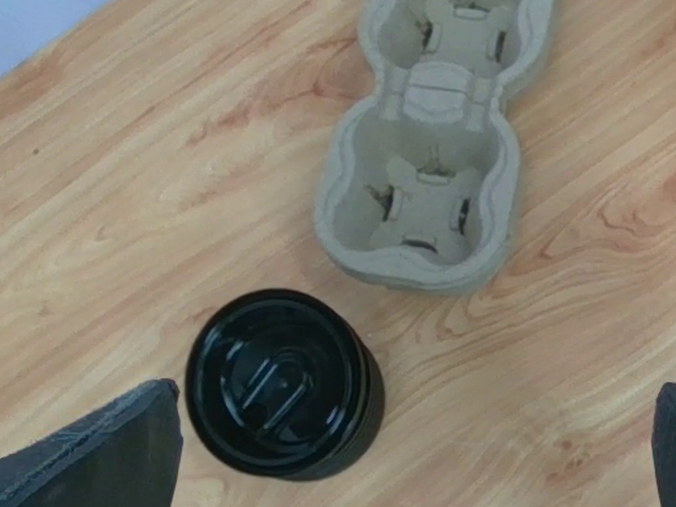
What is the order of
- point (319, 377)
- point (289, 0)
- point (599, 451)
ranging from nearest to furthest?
point (319, 377) < point (599, 451) < point (289, 0)

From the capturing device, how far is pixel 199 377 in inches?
16.49

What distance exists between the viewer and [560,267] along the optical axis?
0.48 meters

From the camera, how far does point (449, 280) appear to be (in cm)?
42.5

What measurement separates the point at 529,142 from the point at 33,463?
43.9 cm

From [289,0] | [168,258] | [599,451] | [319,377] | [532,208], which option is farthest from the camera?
[289,0]

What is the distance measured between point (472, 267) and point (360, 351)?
0.07m

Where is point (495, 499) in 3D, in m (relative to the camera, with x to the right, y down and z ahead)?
(0.087, 0.135, 0.450)

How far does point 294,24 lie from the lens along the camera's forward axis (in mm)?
571

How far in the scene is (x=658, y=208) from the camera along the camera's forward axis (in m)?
0.48

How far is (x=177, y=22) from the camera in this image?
23.39 inches

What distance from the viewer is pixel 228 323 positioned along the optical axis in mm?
423

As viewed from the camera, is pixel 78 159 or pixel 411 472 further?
pixel 78 159

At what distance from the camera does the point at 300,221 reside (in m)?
0.53

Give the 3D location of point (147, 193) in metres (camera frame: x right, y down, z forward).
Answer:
(-0.121, -0.038, 0.560)

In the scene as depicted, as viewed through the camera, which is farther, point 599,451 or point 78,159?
point 78,159

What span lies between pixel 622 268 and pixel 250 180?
23.6cm

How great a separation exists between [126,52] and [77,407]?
0.24 metres

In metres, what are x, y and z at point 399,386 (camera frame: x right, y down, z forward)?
(0.036, 0.077, 0.482)

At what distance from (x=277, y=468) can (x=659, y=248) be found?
0.25 m

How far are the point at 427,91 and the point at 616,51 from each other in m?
0.14

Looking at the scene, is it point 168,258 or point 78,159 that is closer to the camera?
point 168,258

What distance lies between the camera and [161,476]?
14.0 cm
